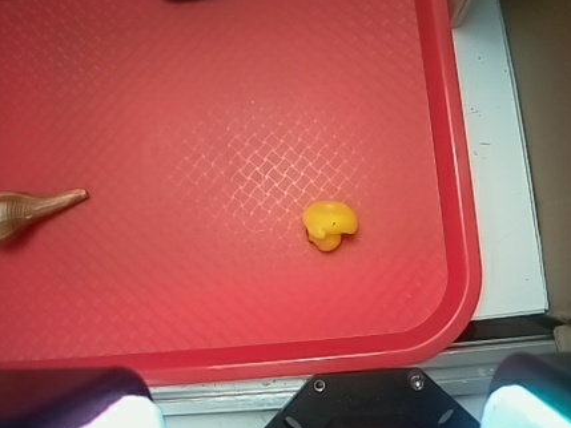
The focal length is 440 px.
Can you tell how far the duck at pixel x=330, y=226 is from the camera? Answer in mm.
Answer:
About 281 mm.
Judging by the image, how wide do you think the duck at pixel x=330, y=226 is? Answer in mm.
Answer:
About 34 mm.
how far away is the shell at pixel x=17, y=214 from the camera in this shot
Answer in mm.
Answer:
About 286 mm.
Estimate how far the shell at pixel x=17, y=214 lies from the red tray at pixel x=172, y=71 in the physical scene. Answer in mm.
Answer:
About 144 mm.
